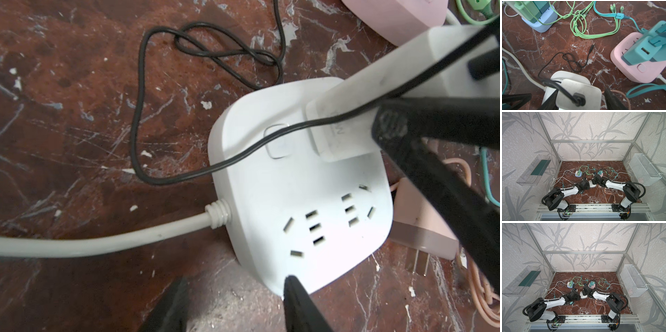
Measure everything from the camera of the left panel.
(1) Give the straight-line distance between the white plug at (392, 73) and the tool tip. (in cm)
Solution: 9.8 cm
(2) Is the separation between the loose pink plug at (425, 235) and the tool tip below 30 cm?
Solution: yes
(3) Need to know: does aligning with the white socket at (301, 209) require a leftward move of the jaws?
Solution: no
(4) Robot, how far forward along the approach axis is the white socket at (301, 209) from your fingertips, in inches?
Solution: 1.2 in
